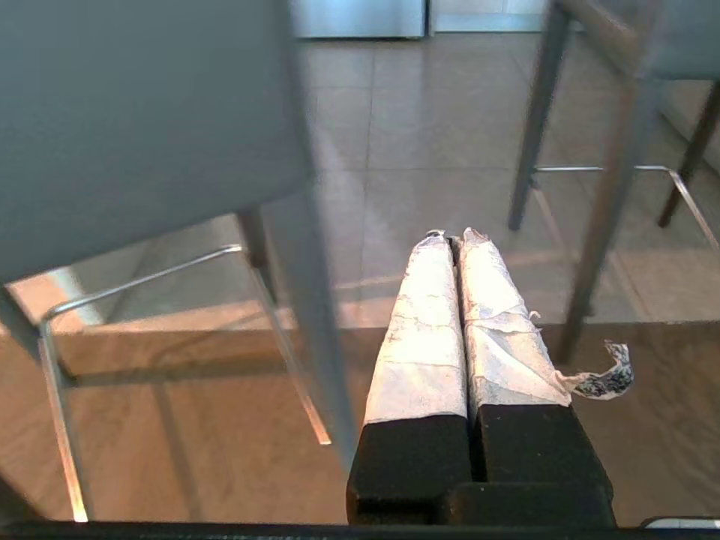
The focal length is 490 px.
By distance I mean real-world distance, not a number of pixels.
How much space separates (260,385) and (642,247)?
2.999 ft

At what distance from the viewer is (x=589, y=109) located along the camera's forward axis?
1.649 metres

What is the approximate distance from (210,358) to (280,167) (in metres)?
0.659

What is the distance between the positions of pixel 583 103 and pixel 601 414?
127.5 centimetres

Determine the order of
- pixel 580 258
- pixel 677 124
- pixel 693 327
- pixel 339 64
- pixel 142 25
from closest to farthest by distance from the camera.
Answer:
pixel 142 25, pixel 580 258, pixel 693 327, pixel 677 124, pixel 339 64

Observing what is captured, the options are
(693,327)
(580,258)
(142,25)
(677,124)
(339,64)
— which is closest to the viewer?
(142,25)

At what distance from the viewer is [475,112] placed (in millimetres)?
1657

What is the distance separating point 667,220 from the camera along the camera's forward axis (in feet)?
3.753

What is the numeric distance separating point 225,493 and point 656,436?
2.300ft

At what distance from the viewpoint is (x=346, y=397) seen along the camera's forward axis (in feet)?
1.994

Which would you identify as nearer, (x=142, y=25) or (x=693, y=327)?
(x=142, y=25)

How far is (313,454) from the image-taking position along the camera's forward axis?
0.798 metres

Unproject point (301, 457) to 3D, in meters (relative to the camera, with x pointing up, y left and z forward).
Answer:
(-0.301, 0.091, 0.796)

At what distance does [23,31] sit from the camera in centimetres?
26.5

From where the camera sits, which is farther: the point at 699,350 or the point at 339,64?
the point at 339,64

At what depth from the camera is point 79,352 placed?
0.987 m

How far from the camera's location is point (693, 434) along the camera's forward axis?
760 mm

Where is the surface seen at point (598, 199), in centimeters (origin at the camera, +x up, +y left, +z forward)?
(10.1, -34.5, 67.4)

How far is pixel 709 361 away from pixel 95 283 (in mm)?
1189

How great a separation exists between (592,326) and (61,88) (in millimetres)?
939

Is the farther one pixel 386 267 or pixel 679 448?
pixel 386 267

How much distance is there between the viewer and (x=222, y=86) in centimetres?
32.4

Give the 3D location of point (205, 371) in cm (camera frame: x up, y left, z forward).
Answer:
(-18.7, 27.9, 93.2)
